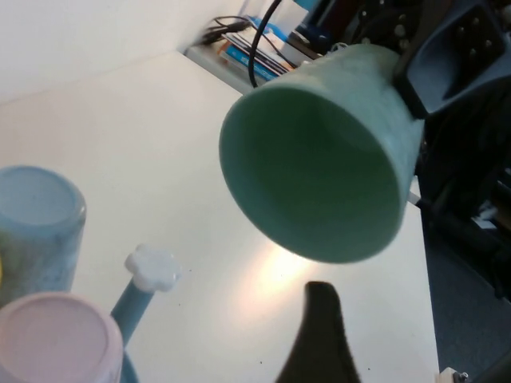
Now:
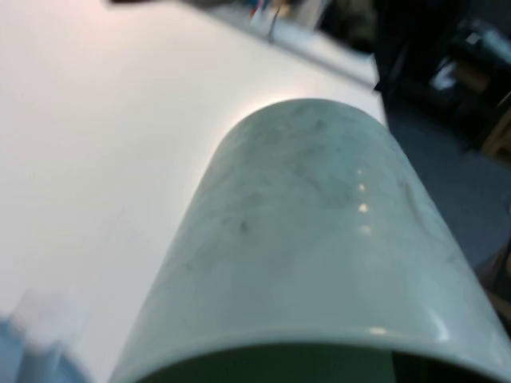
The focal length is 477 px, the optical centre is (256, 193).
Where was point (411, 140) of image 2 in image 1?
[448, 274]
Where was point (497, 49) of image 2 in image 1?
out of view
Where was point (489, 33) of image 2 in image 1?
out of view
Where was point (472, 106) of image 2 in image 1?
out of view
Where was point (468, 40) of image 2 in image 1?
out of view
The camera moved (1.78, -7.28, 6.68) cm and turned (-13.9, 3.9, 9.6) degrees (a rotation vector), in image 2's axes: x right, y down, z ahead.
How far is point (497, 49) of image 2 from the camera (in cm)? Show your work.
Match in image 1: out of view, so can't triangulate
Depth ≈ 250.9 cm
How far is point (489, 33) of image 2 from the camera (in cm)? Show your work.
Match in image 1: out of view, so can't triangulate
Depth ≈ 251.8 cm
